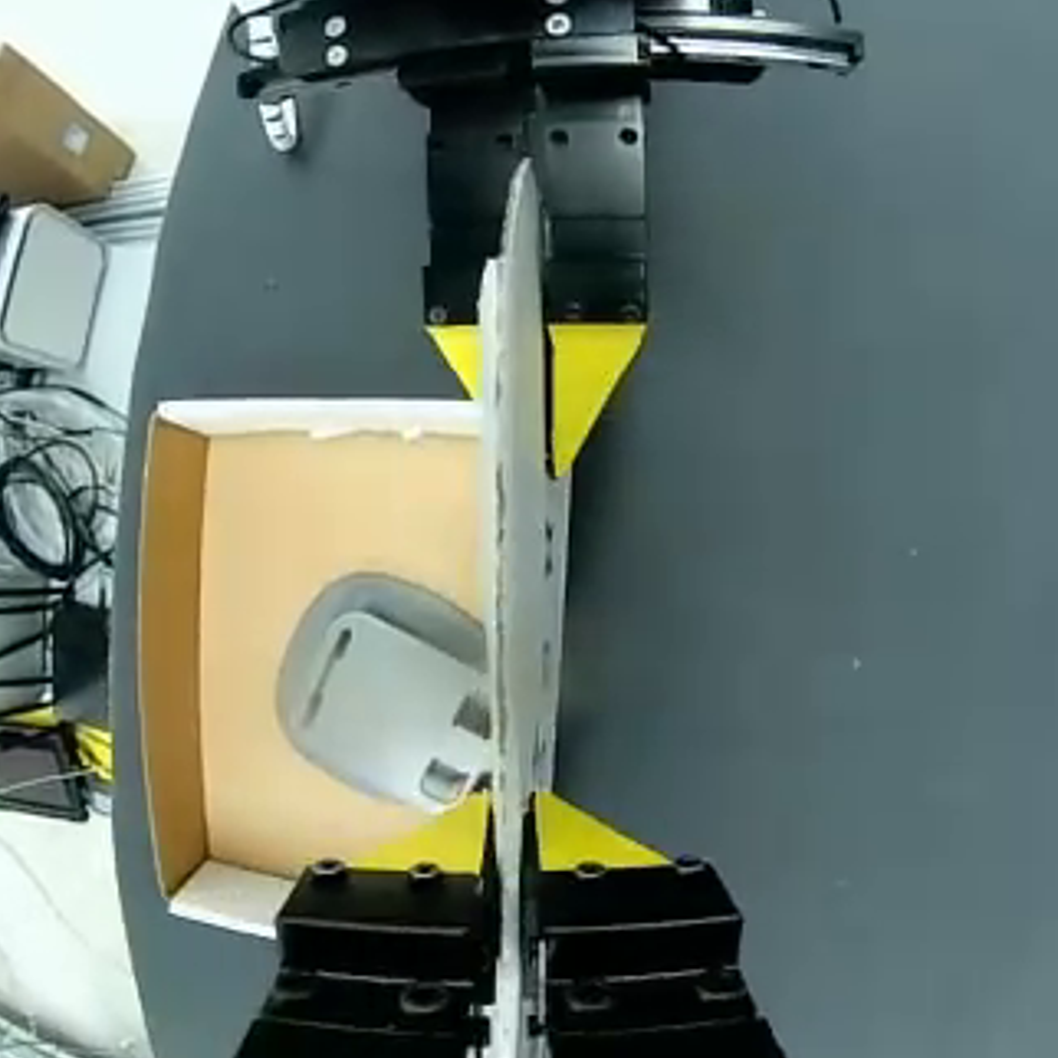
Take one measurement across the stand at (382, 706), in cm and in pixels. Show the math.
True size: about 8.3 cm
Edges: (382, 576), (382, 796)
Size in the image = 796 - 576 = 220 px
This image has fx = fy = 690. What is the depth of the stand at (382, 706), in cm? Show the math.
Depth = focal length * true size / size in the image = 690 * 8.3 / 220 = 26.0 cm
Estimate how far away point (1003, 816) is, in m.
0.248
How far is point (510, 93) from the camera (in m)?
0.125
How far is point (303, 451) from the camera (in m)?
0.261
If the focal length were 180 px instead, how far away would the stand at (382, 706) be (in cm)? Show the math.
Depth = focal length * true size / size in the image = 180 * 8.3 / 220 = 6.8 cm
